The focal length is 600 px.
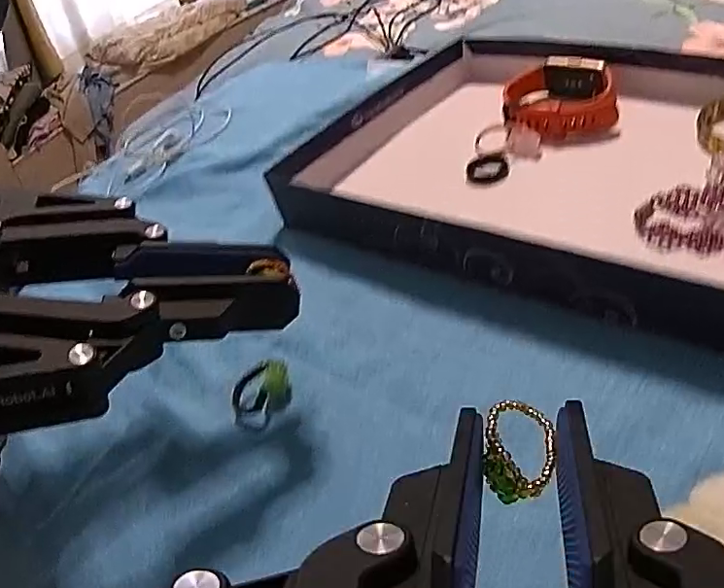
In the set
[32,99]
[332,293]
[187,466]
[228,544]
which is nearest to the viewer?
[228,544]

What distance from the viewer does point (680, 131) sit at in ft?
0.892

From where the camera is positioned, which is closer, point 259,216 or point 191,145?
point 259,216

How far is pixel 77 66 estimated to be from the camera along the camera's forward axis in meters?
2.082

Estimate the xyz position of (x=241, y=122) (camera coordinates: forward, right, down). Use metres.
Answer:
(0.473, -0.104, -0.137)

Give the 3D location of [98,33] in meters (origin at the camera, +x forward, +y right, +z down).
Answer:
(2.190, -1.179, -1.052)

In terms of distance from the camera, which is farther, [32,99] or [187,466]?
[32,99]

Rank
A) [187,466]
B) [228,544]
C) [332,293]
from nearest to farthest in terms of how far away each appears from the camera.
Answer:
1. [228,544]
2. [187,466]
3. [332,293]

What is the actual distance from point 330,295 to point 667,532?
0.207 m

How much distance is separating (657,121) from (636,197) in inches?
2.99

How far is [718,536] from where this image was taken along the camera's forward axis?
0.129 m

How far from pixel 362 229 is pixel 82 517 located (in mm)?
177

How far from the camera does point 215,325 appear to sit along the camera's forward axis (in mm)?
173

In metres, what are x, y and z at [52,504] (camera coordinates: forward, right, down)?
(0.227, -0.142, 0.090)

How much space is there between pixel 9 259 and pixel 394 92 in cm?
24.9

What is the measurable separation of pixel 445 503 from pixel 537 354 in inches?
5.01

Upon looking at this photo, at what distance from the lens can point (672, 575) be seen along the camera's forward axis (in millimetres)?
61

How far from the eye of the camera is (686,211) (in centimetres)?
22.2

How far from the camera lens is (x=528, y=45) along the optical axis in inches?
13.84

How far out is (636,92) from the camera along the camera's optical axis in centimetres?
30.9

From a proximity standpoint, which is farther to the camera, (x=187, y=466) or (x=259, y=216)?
(x=259, y=216)

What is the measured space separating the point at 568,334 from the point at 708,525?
0.286 feet

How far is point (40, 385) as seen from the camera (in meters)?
0.135
